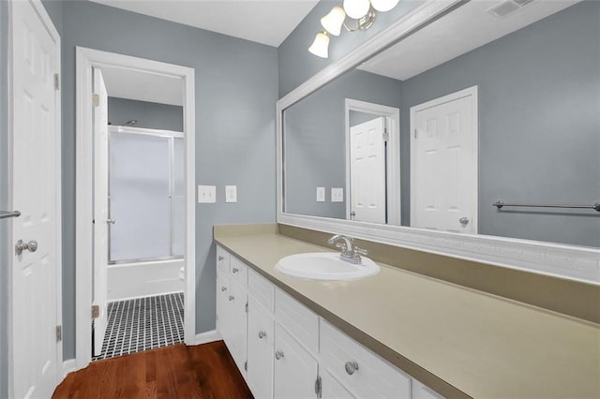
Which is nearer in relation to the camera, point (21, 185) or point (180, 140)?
point (21, 185)

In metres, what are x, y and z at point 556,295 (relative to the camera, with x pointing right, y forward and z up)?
(0.70, 0.82, -0.26)

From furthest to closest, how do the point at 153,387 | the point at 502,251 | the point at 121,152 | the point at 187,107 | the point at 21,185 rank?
the point at 121,152 → the point at 187,107 → the point at 153,387 → the point at 21,185 → the point at 502,251

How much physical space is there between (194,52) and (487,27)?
2.02 meters

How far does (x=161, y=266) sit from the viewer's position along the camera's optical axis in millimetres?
3516

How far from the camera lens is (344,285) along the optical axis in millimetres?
1076

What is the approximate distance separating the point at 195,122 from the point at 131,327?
1837 mm

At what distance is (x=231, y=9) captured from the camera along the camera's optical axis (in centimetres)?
211

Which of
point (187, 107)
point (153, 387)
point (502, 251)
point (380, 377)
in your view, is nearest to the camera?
point (380, 377)

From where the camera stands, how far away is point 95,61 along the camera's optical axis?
79.4 inches

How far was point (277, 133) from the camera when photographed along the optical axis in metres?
2.58

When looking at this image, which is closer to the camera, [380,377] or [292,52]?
[380,377]

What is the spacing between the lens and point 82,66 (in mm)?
1959

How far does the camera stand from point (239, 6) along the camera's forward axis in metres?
2.07

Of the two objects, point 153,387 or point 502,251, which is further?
point 153,387

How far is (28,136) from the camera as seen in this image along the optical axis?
1.36 metres

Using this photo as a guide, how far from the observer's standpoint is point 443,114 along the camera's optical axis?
1150 mm

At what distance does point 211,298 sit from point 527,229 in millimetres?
2113

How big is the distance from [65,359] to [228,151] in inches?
69.0

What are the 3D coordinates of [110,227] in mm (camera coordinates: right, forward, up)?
(-2301, 3652, -335)

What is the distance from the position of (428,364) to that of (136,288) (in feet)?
11.7

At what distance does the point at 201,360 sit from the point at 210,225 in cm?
95

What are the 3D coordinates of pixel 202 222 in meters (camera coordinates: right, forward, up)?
(-0.75, 2.32, -0.18)
